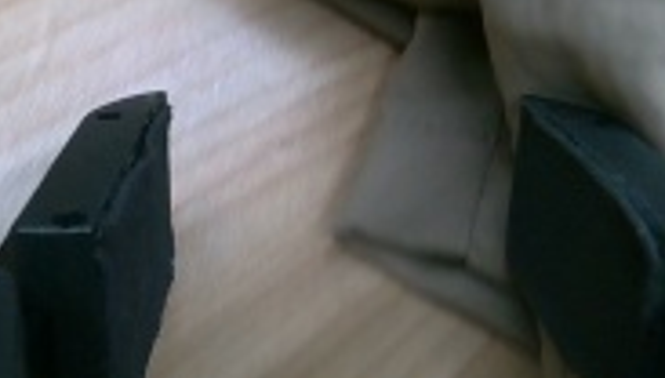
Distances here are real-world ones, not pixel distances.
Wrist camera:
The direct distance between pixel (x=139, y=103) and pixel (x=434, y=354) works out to 5.6 cm.
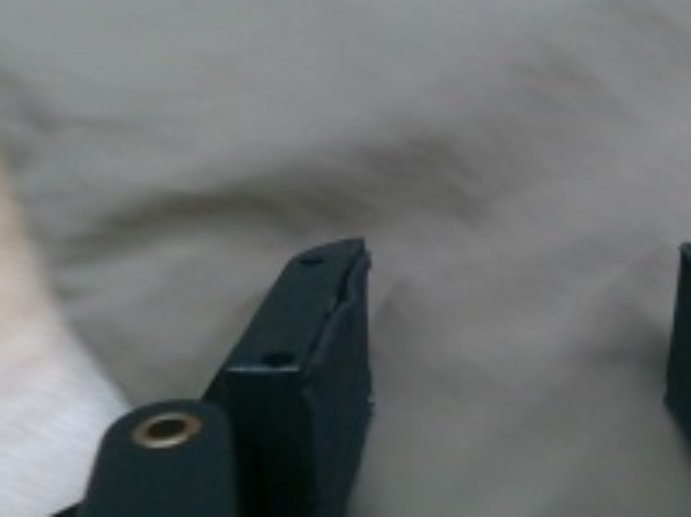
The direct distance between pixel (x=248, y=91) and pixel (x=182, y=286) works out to 3.3 cm.
